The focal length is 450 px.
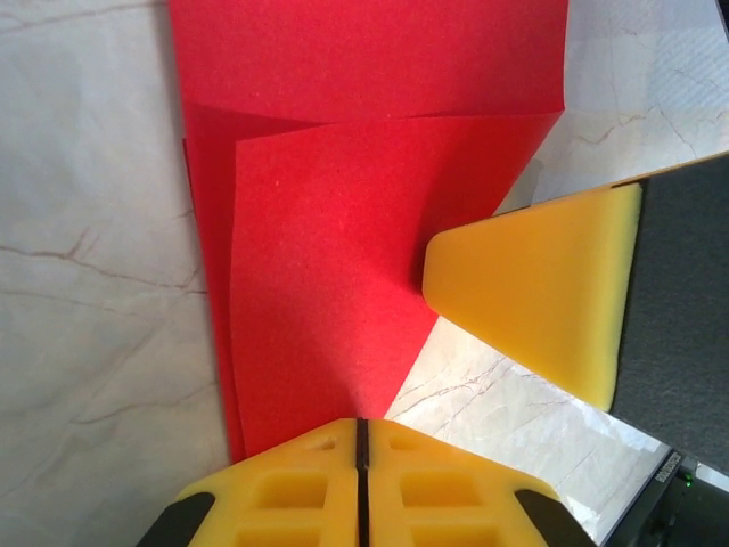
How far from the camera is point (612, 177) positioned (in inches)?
6.03

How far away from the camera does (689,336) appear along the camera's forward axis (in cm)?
6.3

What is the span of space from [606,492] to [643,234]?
0.25 meters

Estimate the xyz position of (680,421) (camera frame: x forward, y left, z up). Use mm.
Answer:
(64, -47, -21)

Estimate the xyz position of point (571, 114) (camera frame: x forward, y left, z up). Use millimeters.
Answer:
(124, -60, 45)

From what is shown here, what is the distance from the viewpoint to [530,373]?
14.6 centimetres

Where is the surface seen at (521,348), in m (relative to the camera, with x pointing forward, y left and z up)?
(0.076, -0.028, -0.012)

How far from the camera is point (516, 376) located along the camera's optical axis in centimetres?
13.9

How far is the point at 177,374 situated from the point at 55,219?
0.03 meters

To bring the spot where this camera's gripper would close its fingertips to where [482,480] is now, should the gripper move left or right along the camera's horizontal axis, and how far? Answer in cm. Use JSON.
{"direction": "right", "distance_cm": 1.7}

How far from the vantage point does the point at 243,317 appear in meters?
0.07

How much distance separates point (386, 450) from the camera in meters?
0.07

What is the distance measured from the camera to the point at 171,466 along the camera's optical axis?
68 mm

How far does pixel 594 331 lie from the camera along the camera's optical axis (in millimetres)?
67

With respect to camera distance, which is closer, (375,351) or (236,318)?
(236,318)

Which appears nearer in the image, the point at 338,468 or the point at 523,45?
the point at 338,468

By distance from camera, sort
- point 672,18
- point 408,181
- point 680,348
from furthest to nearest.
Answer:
point 672,18 → point 408,181 → point 680,348

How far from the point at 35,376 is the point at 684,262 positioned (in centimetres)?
8.6

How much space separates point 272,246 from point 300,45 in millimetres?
30

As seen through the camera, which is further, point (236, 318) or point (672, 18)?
point (672, 18)

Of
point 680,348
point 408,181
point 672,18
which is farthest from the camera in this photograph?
point 672,18

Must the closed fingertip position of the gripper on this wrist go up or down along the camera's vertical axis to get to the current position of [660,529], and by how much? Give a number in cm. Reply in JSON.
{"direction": "down", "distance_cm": 15.1}

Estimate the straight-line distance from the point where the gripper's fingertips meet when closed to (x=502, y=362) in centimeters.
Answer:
5.8

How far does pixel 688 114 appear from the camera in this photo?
19.2 centimetres

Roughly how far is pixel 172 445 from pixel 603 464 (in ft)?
0.79

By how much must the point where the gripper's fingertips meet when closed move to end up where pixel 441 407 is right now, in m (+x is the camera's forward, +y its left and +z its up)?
(0.022, -0.021, 0.001)
